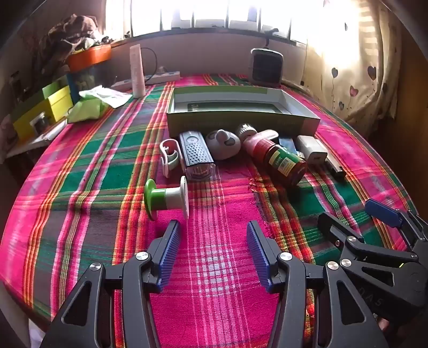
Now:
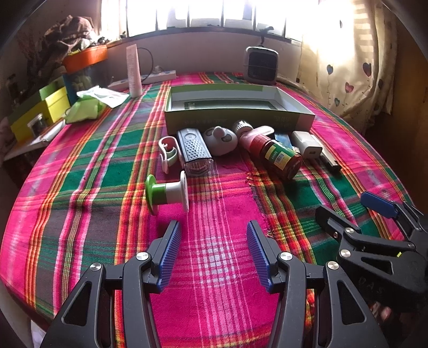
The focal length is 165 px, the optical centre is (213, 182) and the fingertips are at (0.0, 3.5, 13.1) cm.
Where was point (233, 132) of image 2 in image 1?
[236, 136]
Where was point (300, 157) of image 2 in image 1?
[304, 163]
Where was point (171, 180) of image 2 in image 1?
[172, 185]
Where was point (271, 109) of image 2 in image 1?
[275, 113]
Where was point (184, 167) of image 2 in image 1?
[185, 171]
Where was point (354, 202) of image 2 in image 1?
[358, 209]
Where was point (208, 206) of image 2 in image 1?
[209, 212]
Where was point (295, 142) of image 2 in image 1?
[300, 147]
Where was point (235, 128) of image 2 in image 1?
[239, 132]
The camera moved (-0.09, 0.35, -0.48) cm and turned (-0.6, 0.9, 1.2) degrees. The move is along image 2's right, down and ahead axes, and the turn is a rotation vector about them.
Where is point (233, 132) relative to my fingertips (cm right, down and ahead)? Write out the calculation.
Match in image 1: (236, 136)
Lens distortion: small
With the camera's turn undone = (236, 136) rotated by (0.6, -0.9, -1.2) degrees = (232, 134)
Parallax in y = 134 − 132 = 2 px, too small to triangulate
Estimated depth ≈ 19.9 cm
Right of the camera ≈ 2.5 cm
Down from the camera ≈ -6.2 cm
Offset = (right, down, depth) − fingertips = (2.5, -6.2, 19.9) − (0.0, 3.5, 13.1) = (2.5, -9.7, 6.8) cm
Between the fingers? no
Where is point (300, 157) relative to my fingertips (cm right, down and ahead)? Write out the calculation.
Match in image 1: (304, 163)
Lens distortion: too large to triangulate
Estimated depth ≈ 14.7 cm
Right of the camera ≈ 8.6 cm
Down from the camera ≈ -2.5 cm
Offset = (right, down, depth) − fingertips = (8.6, -2.5, 14.7) − (0.0, 3.5, 13.1) = (8.6, -6.0, 1.6) cm
Between the fingers? no
